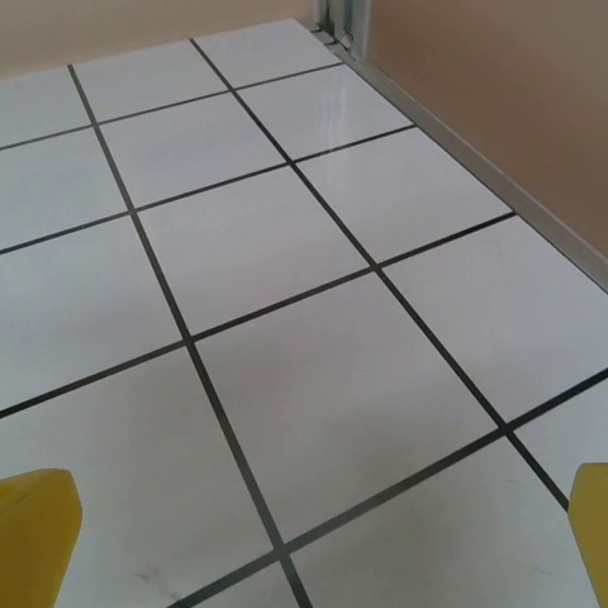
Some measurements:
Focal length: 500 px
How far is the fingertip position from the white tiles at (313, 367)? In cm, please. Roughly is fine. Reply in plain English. That's about 13 cm.
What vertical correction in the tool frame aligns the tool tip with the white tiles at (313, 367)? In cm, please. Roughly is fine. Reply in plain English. Go 5 cm down.
